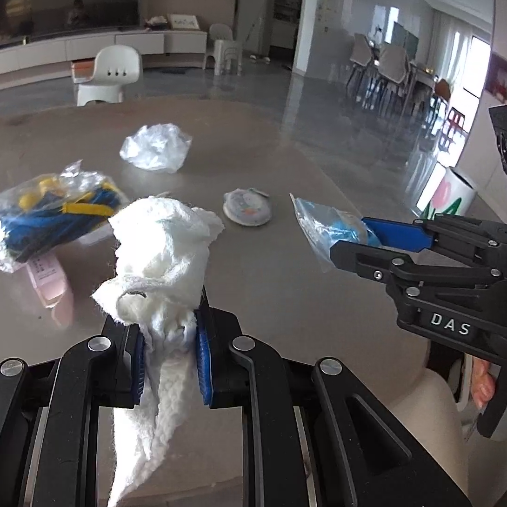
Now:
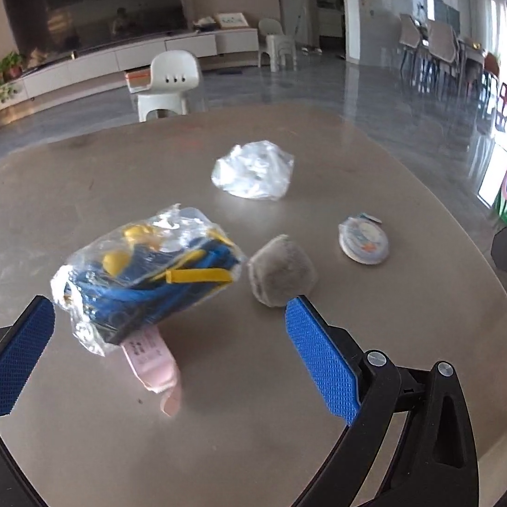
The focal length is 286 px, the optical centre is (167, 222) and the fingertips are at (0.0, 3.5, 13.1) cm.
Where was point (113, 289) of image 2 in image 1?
[24, 218]
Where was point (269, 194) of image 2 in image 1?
[166, 166]
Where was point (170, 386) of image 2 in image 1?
[60, 296]
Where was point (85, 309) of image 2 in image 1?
[3, 238]
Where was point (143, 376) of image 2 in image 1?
[41, 288]
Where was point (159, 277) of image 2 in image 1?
[58, 209]
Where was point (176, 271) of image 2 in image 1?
[70, 204]
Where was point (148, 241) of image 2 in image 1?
[56, 189]
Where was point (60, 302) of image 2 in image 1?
out of view
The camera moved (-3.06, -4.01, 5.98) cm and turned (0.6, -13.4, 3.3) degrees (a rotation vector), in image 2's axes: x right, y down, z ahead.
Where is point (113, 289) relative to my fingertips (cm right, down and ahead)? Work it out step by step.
Match in image 1: (24, 218)
Lens distortion: large, but it has little effect on this depth
Without the rotation = (24, 218) rotated by (-0.6, 13.4, -3.3) degrees = (100, 227)
Disparity in y = 227 − 289 = -62 px
Pixels from centre = 227 − 222 = 5 px
Depth = (focal length × move down − pixels from centre × move ahead) / disparity = (286 × (-4.01) − 5 × 5.98) / (-62) = (-1146.86 − 29.9) / (-62) = -1176.76 / (-62) = 19.0 cm
Right of the camera ≈ -3.7 cm
Down from the camera ≈ 4.6 cm
From the fingertips = (right, down, depth) − fingertips = (-3.7, 4.6, 19.0) − (0.0, 3.5, 13.1) = (-3.7, 1.1, 5.9) cm
Would closing now pinch that exact spot? no
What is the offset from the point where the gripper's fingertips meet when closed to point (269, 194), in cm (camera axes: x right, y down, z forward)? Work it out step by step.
Match in image 1: (166, 166)
Lens distortion: too large to triangulate
Depth by eye ≈ 29.8 cm
Right of the camera ≈ 11.2 cm
Down from the camera ≈ -3.0 cm
From the fingertips = (right, down, depth) − fingertips = (11.2, -3.0, 29.8) − (0.0, 3.5, 13.1) = (11.2, -6.5, 16.7) cm
Would closing now pinch that exact spot? no
